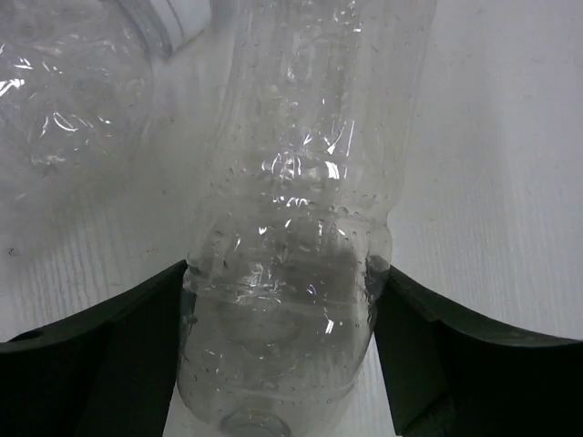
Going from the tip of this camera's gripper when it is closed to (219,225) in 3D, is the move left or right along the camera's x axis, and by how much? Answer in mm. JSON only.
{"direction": "left", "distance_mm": 27}

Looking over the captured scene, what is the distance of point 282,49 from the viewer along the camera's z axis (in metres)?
0.16

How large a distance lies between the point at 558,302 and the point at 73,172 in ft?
0.76

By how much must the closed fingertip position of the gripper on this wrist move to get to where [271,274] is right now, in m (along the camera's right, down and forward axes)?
(-0.004, 0.004, 0.005)

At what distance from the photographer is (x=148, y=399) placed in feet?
0.34

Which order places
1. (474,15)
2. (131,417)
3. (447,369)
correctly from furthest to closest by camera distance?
(474,15) → (131,417) → (447,369)

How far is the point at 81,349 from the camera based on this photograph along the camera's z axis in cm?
7.1

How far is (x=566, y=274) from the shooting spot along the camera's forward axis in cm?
17.8

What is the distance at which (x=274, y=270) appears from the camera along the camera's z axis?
6.09 inches

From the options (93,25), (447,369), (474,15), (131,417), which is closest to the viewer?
(447,369)

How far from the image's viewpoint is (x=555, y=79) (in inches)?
6.96

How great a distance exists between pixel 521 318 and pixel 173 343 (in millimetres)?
161

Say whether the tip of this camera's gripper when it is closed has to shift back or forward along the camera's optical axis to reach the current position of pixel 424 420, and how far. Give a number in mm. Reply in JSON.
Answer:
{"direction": "back", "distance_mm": 62}

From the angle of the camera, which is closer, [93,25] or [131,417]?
[131,417]

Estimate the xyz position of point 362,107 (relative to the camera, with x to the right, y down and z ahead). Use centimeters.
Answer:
(3.2, -5.2, 16.6)

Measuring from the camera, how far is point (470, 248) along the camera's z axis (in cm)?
17.0

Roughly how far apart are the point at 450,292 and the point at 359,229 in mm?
52

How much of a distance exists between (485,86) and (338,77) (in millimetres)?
72

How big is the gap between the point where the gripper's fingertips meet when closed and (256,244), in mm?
16

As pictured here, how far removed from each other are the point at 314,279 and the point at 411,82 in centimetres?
10.1

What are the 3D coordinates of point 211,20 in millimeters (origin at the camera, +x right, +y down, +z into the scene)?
(-35, -86, 153)

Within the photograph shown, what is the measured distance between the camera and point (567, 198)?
0.18m

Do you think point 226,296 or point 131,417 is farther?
point 226,296

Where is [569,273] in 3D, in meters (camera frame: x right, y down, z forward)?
(0.138, 0.026, 0.178)

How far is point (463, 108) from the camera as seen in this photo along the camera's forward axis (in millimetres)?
169

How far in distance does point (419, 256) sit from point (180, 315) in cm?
10.7

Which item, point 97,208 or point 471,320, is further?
point 97,208
